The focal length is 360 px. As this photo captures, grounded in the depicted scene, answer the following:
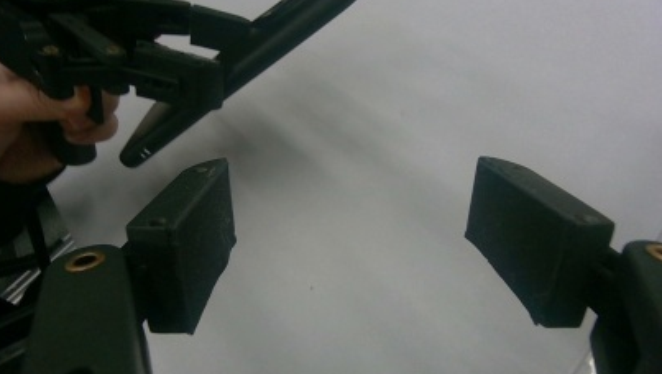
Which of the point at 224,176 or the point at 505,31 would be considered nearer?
the point at 224,176

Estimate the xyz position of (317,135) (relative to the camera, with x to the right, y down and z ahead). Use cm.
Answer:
(-1.0, -3.9, 27.2)

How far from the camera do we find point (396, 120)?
25.9 centimetres

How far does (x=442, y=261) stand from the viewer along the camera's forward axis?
0.660ft

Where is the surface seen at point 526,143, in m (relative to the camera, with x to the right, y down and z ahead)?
(0.121, -0.027, 0.223)

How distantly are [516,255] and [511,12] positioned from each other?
0.27 metres

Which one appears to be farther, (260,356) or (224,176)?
(260,356)

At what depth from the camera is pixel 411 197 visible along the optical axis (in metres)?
0.23

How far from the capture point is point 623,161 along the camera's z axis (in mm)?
201

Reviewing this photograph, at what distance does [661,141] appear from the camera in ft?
0.66

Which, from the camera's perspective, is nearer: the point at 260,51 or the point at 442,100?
the point at 260,51

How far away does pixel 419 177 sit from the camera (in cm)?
23.1

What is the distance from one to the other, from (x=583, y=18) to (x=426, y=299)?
0.764 feet

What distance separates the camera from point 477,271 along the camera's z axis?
0.19 meters

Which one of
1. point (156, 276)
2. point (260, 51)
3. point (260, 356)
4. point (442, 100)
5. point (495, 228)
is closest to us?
point (156, 276)

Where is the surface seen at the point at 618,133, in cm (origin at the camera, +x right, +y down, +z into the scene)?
(16.8, -3.1, 20.9)

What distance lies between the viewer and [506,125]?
0.763ft

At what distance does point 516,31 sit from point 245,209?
0.24 m

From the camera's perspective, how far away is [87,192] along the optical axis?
317mm

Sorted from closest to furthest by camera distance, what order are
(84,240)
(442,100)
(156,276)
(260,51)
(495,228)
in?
1. (156,276)
2. (495,228)
3. (260,51)
4. (442,100)
5. (84,240)

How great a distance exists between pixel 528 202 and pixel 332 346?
0.487ft

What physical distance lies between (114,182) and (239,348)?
0.653 feet

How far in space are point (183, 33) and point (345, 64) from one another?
13.1 cm
